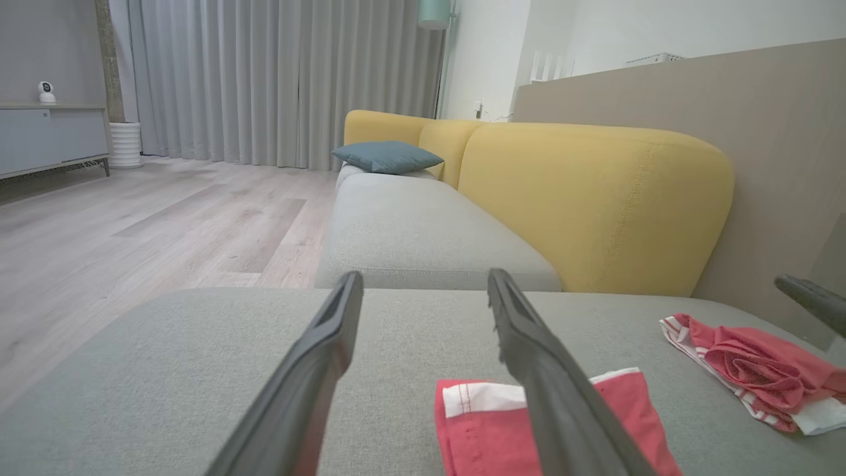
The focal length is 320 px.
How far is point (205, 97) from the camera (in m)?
3.148
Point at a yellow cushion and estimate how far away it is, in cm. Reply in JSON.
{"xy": [609, 194], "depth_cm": 69.3}
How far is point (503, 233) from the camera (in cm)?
94.5
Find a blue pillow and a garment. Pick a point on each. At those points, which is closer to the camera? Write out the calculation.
Blue pillow: at (392, 156), depth ≈ 172.8 cm
Garment: at (483, 424), depth ≈ 21.1 cm
Compare the depths: 21.1 < 172.8
Closer: garment
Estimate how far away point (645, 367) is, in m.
0.371
